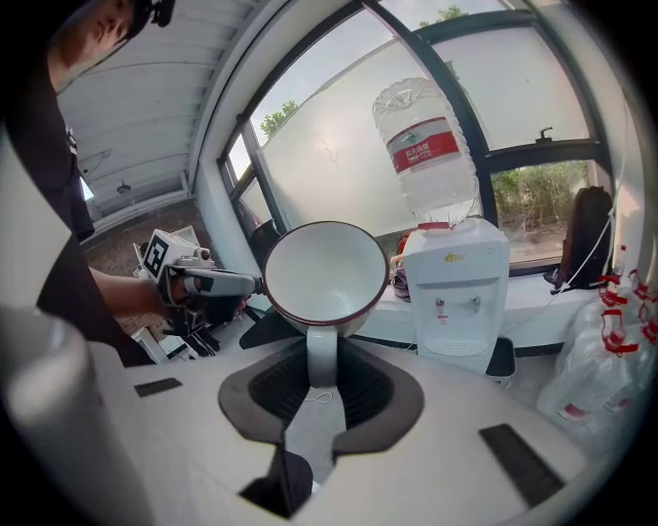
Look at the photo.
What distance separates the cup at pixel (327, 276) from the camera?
10.3 centimetres
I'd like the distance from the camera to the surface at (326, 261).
10.8 centimetres
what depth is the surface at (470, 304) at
37.8 centimetres
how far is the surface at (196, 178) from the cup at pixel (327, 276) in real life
340.3 centimetres
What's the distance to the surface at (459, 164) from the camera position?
29.1 centimetres
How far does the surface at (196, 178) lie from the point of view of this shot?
208.3 centimetres
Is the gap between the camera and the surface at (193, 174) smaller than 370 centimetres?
Yes
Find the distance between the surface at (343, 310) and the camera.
8.9 centimetres
